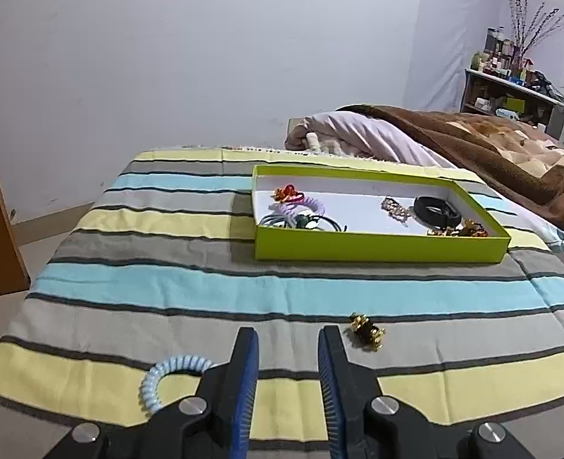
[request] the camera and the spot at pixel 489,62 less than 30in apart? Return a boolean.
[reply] False
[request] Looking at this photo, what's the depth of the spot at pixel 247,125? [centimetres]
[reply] 147.0cm
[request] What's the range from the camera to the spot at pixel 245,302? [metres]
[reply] 0.269m
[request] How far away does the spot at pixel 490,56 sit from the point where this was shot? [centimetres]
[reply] 207.5cm
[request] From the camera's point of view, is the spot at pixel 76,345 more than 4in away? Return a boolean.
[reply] True
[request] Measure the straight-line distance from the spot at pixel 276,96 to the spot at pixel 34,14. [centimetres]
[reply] 104.4cm
